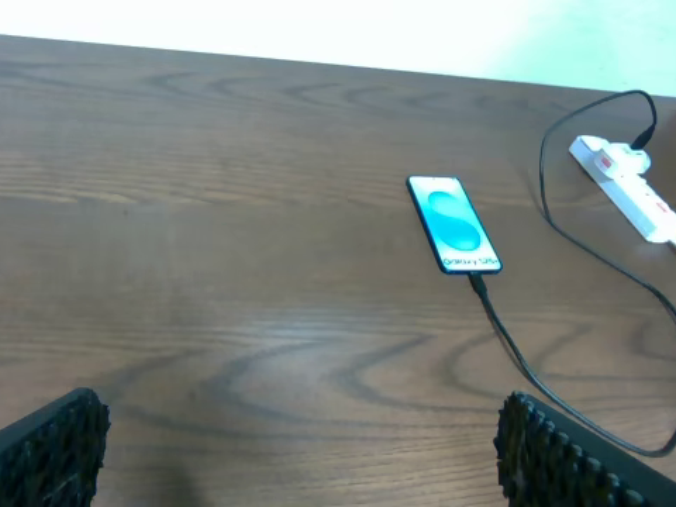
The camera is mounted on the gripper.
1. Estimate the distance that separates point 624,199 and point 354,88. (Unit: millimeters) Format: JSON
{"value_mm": 427}
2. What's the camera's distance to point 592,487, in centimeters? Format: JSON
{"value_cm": 6.8}
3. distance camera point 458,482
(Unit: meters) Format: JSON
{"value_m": 0.368}
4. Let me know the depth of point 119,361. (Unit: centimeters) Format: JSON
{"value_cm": 36.3}
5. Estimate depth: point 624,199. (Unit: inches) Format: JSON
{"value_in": 26.1}
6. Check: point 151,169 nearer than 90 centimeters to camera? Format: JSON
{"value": true}
